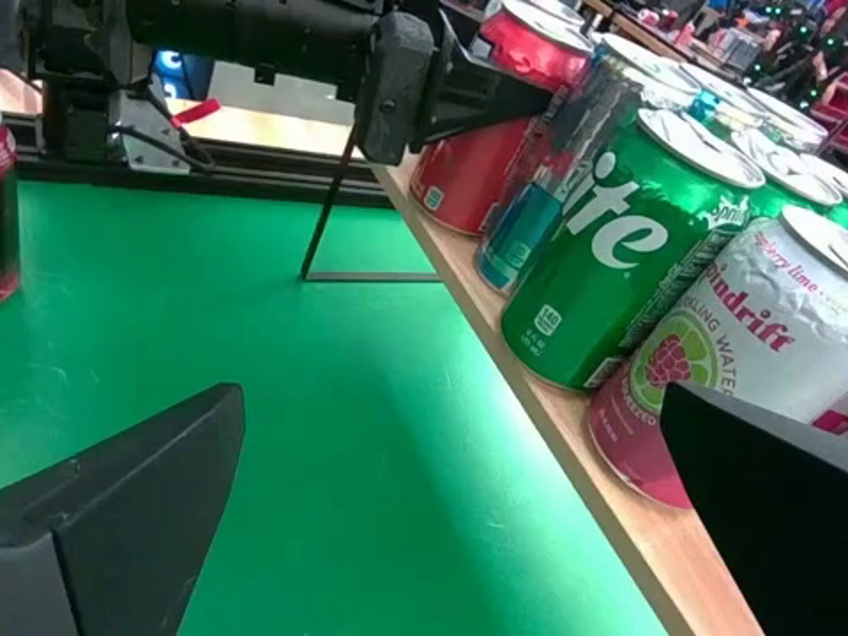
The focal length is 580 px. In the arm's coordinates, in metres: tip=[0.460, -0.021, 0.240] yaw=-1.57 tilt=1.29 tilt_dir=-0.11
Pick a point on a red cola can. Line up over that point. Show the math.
Red cola can: pixel (539, 45)
Where the gripper would land: below the picture
Gap right in the picture: about 0.047 m
Gap up in the picture: about 0.234 m
Picture right, in the arm's axes = (cos(yaw), sin(yaw)) = (cos(-1.57), sin(-1.57)) = (0.001, -1.000)
Picture up, in the arm's axes = (-sin(yaw), cos(yaw)) = (1.000, 0.001)
Move = gap right * picture right + gap up * picture up = 0.047 * (0.001, -1.000) + 0.234 * (1.000, 0.001) = (0.234, -0.047) m
Goal = tip + move = (0.460, -0.021) + (0.234, -0.047) = (0.694, -0.068) m
Length of the move = sqrt(0.234^2 + (-0.047)^2) = 0.239 m
Lined up already (within 0.02 m)? 0.239 >= 0.02, so no
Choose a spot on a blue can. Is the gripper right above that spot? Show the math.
Blue can: pixel (507, 253)
Where the gripper would land: below the picture
Gap right in the picture: about 0.068 m
Gap up in the picture: about 0.192 m
Picture right, in the arm's axes = (cos(yaw), sin(yaw)) = (cos(-1.57), sin(-1.57)) = (0.001, -1.000)
Picture up, in the arm's axes = (-sin(yaw), cos(yaw)) = (1.000, 0.001)
Move = gap right * picture right + gap up * picture up = 0.068 * (0.001, -1.000) + 0.192 * (1.000, 0.001) = (0.192, -0.068) m
Goal = tip + move = (0.460, -0.021) + (0.192, -0.068) = (0.652, -0.089) m
Length of the move = sqrt(0.192^2 + (-0.068)^2) = 0.204 m
Lined up (within 0.02 m)? 0.204 >= 0.02, so no
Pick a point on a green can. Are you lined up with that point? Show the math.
Green can: pixel (656, 202)
Where the gripper would land: below the picture
Gap right in the picture: about 0.082 m
Gap up in the picture: about 0.119 m
Picture right, in the arm's axes = (cos(yaw), sin(yaw)) = (cos(-1.57), sin(-1.57)) = (0.001, -1.000)
Picture up, in the arm's axes = (-sin(yaw), cos(yaw)) = (1.000, 0.001)
Move = gap right * picture right + gap up * picture up = 0.082 * (0.001, -1.000) + 0.119 * (1.000, 0.001) = (0.119, -0.082) m
Goal = tip + move = (0.460, -0.021) + (0.119, -0.082) = (0.579, -0.103) m
Length of the move = sqrt(0.119^2 + (-0.082)^2) = 0.145 m
Lined up (within 0.02 m)? 0.145 >= 0.02, so no
